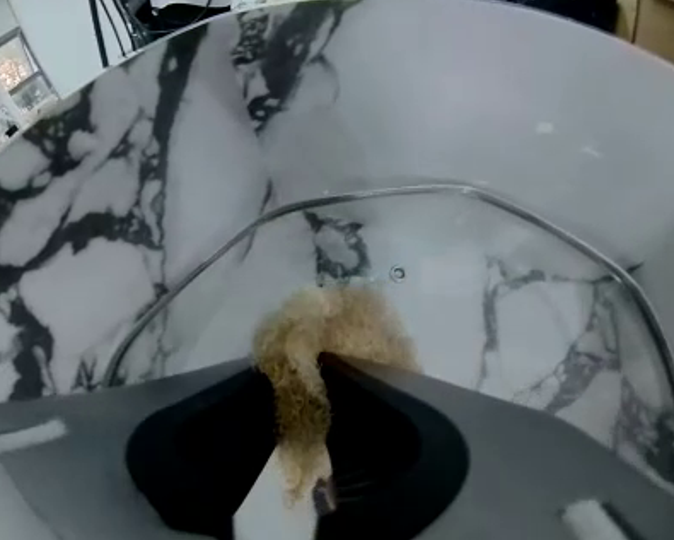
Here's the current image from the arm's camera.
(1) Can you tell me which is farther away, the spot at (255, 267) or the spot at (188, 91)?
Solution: the spot at (255, 267)
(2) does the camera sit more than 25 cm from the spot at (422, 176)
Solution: nope
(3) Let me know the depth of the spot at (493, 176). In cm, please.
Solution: about 13.7 cm
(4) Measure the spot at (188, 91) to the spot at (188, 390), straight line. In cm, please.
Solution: about 13.7 cm
